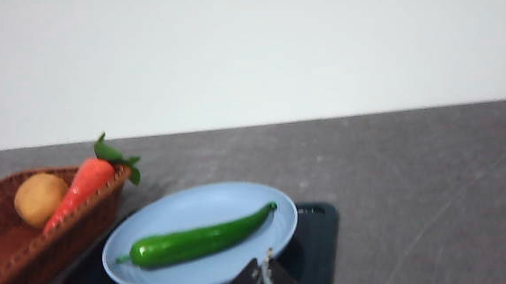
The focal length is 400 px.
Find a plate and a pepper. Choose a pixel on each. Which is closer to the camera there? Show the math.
Plate: at (185, 206), depth ≈ 48.6 cm
Pepper: at (201, 238), depth ≈ 39.6 cm
Comparison: 39.6 < 48.6
Answer: pepper
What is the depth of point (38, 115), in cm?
82.6
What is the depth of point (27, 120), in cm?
83.3
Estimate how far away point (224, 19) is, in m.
0.691
